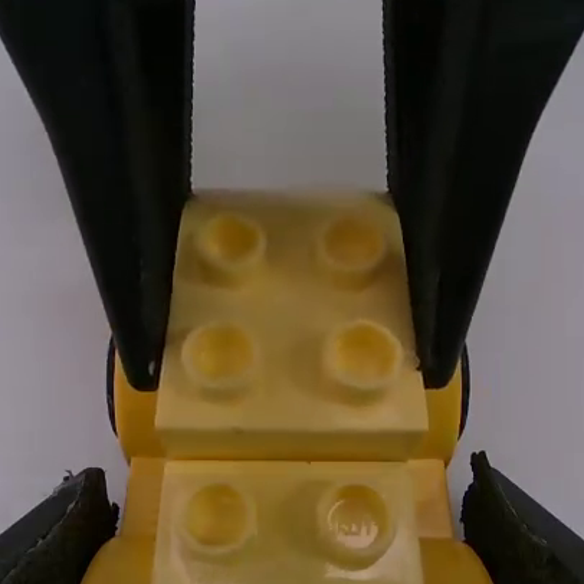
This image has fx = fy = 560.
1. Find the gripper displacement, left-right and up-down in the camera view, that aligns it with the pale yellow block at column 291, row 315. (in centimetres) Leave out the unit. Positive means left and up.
(-0.1, 3.8)
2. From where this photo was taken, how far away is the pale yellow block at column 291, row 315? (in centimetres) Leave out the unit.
7.5
